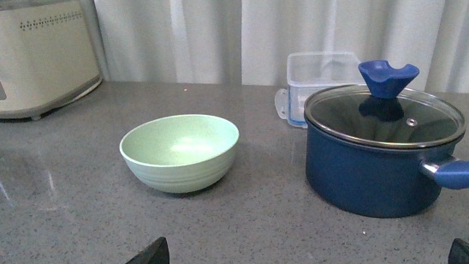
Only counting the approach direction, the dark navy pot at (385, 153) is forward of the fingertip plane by 0.199m.
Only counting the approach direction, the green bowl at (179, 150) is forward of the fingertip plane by 0.319m.
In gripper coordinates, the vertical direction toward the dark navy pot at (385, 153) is down.
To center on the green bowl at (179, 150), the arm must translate left.
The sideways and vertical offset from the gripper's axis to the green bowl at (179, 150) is 0.132m to the left and 0.129m down.
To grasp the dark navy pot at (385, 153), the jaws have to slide right.
